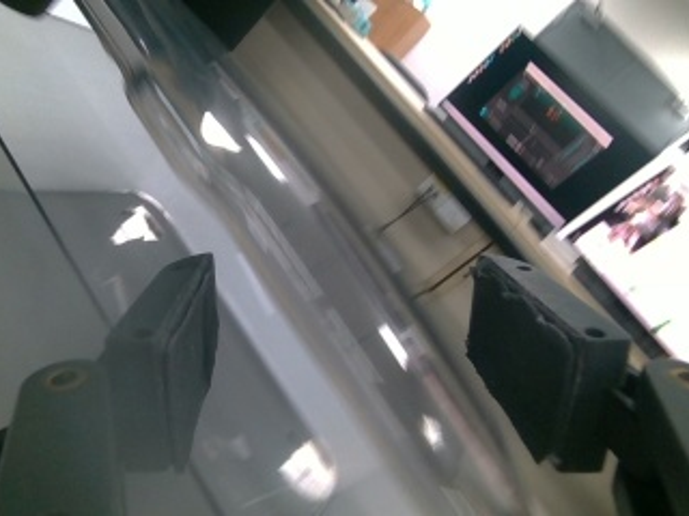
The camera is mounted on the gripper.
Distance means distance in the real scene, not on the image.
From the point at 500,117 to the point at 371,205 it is 1.9 ft.
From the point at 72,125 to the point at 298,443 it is 0.8 ft.
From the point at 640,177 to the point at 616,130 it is 0.5 ft.
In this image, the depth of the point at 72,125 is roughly 1.0 ft.
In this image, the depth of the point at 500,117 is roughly 5.3 ft.
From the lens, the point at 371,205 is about 4.8 ft away.
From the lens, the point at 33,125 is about 0.9 ft away.
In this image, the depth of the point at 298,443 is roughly 0.9 ft.
